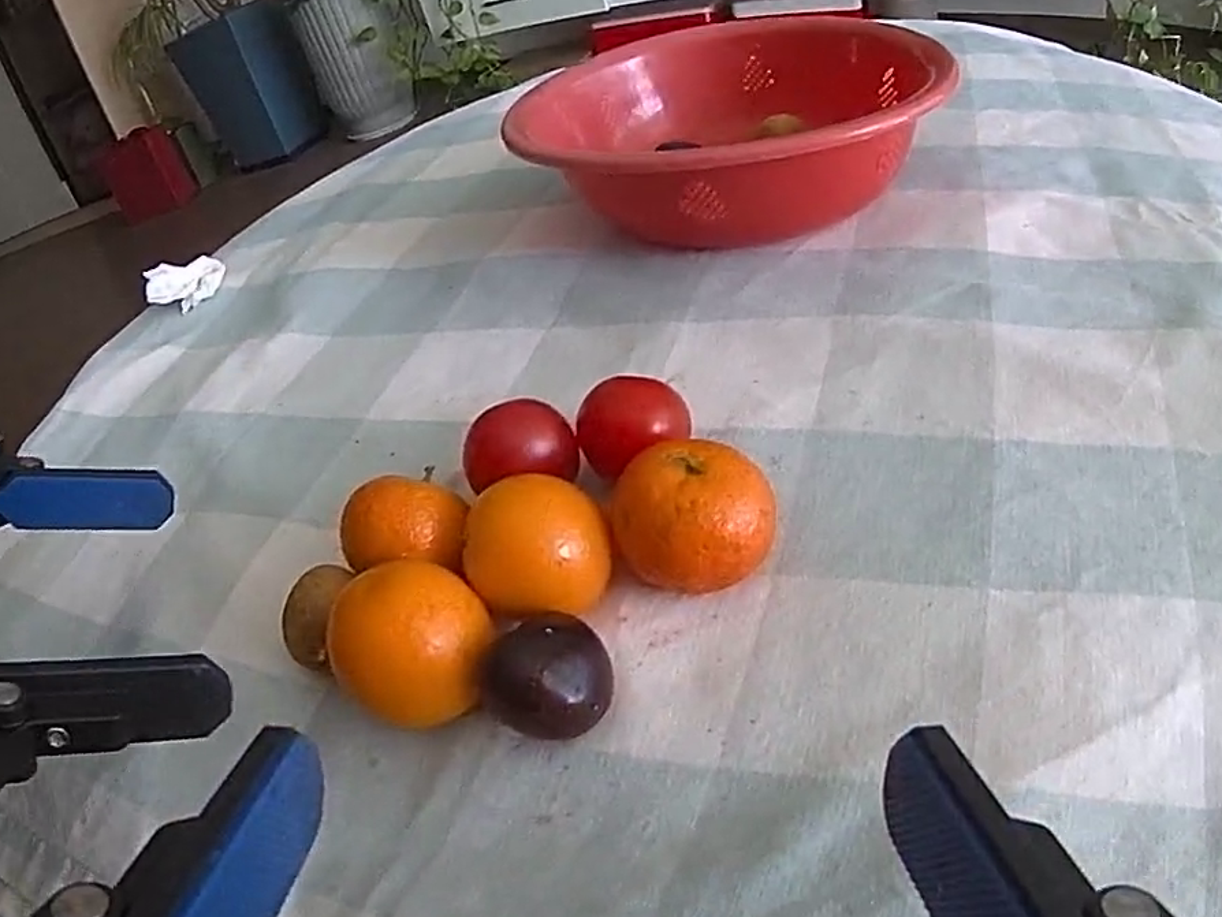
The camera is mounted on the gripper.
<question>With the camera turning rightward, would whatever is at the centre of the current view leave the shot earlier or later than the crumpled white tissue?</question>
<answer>later</answer>
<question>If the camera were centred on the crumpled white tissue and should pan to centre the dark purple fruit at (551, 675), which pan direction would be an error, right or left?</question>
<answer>left</answer>
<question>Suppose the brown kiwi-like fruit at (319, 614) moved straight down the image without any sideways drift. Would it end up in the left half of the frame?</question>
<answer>yes</answer>
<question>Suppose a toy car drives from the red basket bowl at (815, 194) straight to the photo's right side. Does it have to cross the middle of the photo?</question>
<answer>no</answer>
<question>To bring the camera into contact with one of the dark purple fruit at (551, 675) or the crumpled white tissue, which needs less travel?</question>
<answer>the dark purple fruit</answer>
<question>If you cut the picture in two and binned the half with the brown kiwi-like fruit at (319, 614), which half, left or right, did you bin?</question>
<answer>left</answer>
